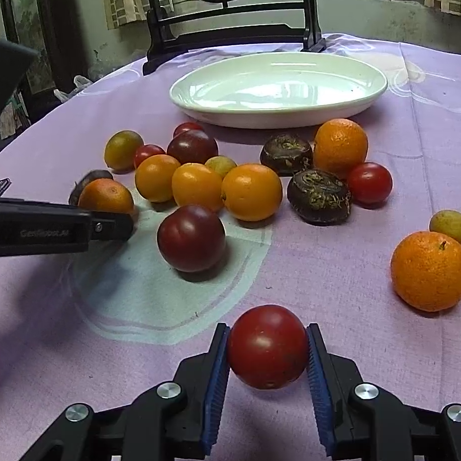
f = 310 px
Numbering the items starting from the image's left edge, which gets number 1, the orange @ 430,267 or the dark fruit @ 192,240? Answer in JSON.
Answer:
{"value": "the dark fruit"}
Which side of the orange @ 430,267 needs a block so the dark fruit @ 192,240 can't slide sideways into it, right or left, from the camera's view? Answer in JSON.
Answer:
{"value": "left"}
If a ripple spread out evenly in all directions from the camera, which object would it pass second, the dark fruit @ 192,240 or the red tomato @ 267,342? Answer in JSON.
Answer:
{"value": "the dark fruit"}
